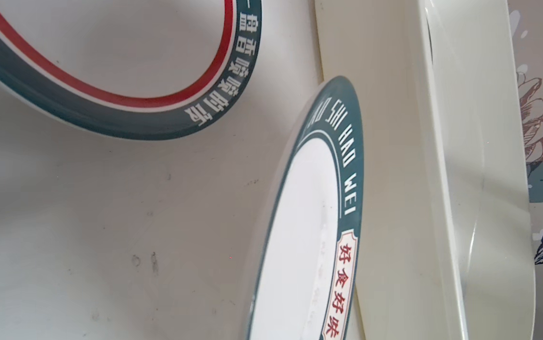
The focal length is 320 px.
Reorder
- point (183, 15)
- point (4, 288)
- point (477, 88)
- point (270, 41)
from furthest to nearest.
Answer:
point (477, 88), point (270, 41), point (183, 15), point (4, 288)

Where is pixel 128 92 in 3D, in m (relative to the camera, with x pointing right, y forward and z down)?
(-0.070, 0.153, -0.035)

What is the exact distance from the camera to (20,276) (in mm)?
118

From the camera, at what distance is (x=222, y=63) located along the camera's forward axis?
19.6 cm

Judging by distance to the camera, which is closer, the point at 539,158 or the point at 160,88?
the point at 160,88

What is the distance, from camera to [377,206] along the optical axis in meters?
0.261

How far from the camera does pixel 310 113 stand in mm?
131

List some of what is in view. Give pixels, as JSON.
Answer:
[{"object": "plastic bin", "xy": [448, 150]}, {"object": "green-rimmed plate", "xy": [298, 224]}]

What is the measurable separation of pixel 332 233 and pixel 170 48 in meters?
0.129

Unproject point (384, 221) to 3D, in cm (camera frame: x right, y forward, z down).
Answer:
(8.4, 25.8, 3.7)

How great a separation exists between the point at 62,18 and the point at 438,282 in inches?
10.26

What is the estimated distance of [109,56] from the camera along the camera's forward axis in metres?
0.148

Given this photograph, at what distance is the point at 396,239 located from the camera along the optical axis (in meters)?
0.253

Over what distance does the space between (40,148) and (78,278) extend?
0.182ft

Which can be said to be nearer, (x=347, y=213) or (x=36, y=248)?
(x=36, y=248)

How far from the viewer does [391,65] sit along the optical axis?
9.10 inches

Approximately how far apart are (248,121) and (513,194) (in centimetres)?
42.1

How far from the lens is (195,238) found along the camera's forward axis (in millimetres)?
183
